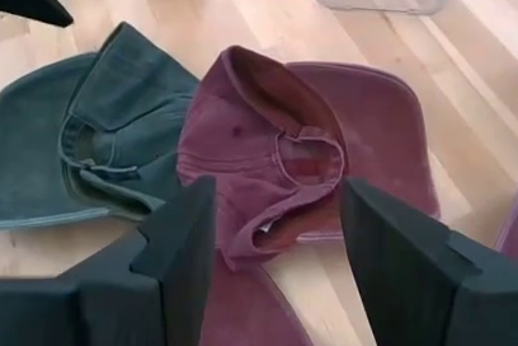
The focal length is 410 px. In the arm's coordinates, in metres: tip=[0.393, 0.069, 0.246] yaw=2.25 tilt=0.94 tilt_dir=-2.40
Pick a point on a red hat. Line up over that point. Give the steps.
Red hat: pixel (283, 158)
Spot straight below the gripper: (284, 325)
Offset right in the picture ≈ 0.006 m
Offset up in the picture ≈ 0.138 m
Picture right, in the arm's axes = (cos(yaw), sin(yaw)) = (cos(2.25), sin(2.25)) = (-0.628, 0.778)
Picture up, in the arm's axes = (-sin(yaw), cos(yaw)) = (-0.778, -0.628)
Move = offset right × picture right + offset up × picture up = 0.006 × (-0.628, 0.778) + 0.138 × (-0.778, -0.628) = (-0.111, -0.082) m
New position = tip + move = (0.393, 0.069) + (-0.111, -0.082) = (0.282, -0.013) m
Distance to move = √((-0.111)² + (-0.082)²) = 0.138 m
Lined up to begin with (within 0.02 m)? 0.138 ≥ 0.02, so no
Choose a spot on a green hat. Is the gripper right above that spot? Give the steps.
Green hat: pixel (81, 144)
Spot straight below the gripper: (284, 325)
Offset right in the picture ≈ -0.180 m
Offset up in the picture ≈ 0.152 m
Picture right, in the arm's axes = (cos(yaw), sin(yaw)) = (cos(2.25), sin(2.25)) = (-0.628, 0.778)
Picture up, in the arm's axes = (-sin(yaw), cos(yaw)) = (-0.778, -0.628)
Move = offset right × picture right + offset up × picture up = -0.180 × (-0.628, 0.778) + 0.152 × (-0.778, -0.628) = (-0.005, -0.235) m
New position = tip + move = (0.393, 0.069) + (-0.005, -0.235) = (0.388, -0.166) m
Distance to move = √((-0.005)² + (-0.235)²) = 0.235 m
Lined up (within 0.02 m)? 0.235 ≥ 0.02, so no
